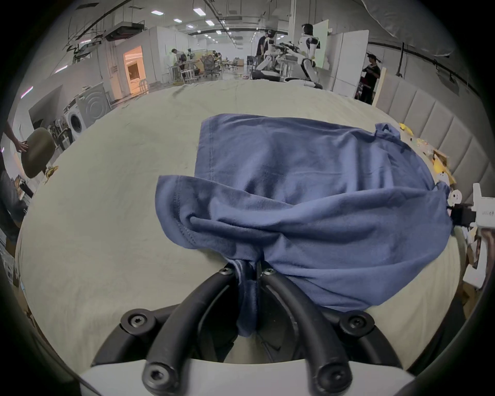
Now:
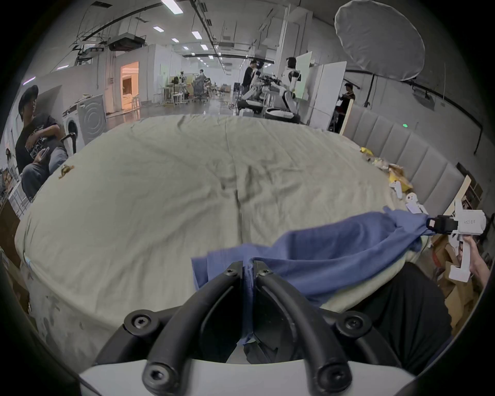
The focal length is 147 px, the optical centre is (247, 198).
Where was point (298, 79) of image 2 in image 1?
[318, 46]
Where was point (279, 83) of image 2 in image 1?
[297, 50]
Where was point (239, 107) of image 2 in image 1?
[254, 78]
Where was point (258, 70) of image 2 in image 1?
[271, 39]
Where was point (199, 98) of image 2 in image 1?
[211, 73]
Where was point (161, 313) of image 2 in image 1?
on the gripper
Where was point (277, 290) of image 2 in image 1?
on the gripper
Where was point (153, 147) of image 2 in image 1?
[133, 126]
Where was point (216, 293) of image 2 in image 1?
on the gripper
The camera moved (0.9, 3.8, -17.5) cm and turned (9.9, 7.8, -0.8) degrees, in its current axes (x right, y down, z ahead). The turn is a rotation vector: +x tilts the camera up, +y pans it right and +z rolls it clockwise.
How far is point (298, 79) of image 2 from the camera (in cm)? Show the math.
Same point in image 1: (318, 46)
Lens distortion: too large to triangulate
Depth ≈ 211.1 cm
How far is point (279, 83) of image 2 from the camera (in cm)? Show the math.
Same point in image 1: (297, 50)
Lens distortion: too large to triangulate
Depth ≈ 212.3 cm
